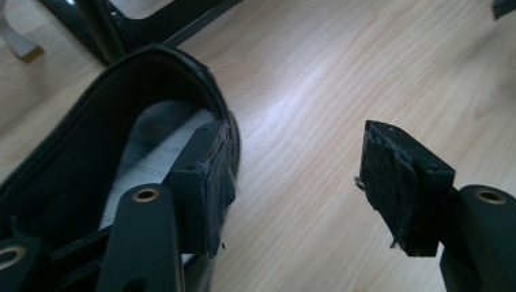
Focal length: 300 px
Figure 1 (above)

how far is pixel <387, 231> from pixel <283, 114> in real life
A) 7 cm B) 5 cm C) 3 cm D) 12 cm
D
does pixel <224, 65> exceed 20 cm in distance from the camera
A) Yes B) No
A
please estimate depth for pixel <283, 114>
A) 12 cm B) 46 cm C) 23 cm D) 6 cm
C
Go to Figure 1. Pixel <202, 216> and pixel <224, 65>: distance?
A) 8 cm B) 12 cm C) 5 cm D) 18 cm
D
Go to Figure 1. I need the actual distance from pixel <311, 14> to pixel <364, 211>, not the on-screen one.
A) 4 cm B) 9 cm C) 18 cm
C
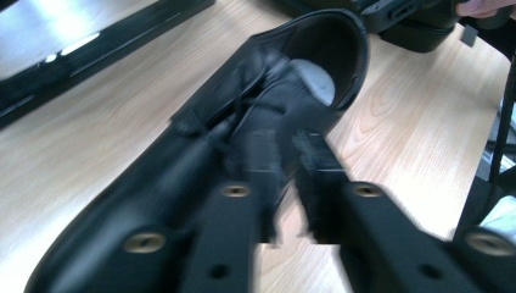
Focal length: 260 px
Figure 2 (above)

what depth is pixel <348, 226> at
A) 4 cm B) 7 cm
B
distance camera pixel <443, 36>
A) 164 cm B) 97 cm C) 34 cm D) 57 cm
C
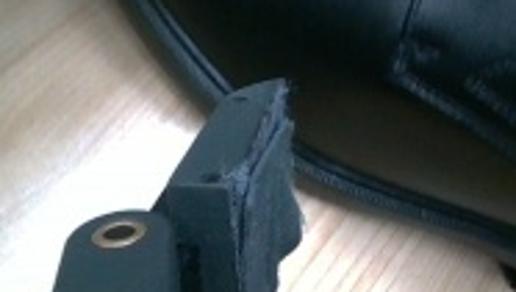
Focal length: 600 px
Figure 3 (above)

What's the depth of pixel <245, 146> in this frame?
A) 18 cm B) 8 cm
B
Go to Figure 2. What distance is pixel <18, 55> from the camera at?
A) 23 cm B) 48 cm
A
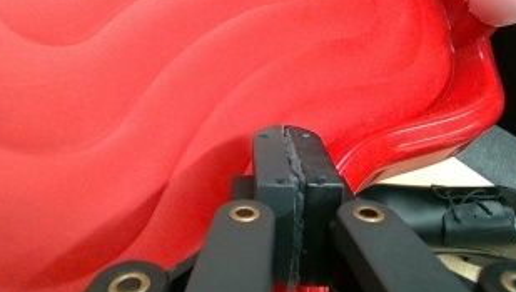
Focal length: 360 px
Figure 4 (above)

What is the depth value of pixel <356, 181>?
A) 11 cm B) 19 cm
A
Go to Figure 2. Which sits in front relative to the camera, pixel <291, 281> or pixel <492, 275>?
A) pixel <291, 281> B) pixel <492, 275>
B
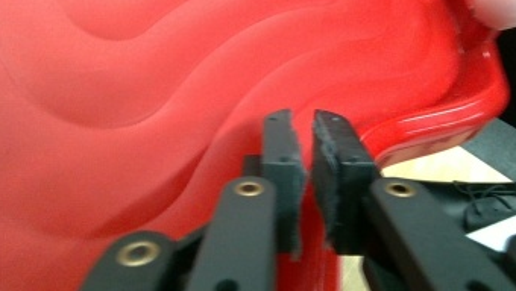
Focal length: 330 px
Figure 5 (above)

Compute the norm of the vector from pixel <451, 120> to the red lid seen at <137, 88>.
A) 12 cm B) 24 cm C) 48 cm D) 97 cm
A
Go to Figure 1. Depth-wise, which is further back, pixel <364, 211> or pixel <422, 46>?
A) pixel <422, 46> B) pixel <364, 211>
A
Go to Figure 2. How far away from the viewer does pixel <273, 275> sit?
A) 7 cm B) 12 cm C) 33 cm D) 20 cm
D
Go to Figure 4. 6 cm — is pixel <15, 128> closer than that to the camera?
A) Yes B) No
B
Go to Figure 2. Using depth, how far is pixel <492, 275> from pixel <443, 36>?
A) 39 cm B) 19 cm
A
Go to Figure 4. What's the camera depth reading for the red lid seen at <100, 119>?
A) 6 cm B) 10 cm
B
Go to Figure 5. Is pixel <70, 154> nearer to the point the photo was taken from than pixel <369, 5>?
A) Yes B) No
A
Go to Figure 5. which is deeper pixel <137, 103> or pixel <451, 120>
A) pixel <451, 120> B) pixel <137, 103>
A
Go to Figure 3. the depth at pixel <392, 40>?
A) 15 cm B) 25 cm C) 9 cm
A
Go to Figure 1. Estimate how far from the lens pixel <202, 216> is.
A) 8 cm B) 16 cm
A
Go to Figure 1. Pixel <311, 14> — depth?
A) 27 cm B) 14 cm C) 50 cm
A
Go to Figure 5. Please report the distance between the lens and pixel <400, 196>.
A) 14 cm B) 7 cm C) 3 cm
B
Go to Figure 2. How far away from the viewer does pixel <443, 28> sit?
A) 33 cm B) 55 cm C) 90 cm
A
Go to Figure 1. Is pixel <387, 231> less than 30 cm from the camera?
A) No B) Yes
B
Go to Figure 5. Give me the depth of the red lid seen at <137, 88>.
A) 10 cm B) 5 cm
A
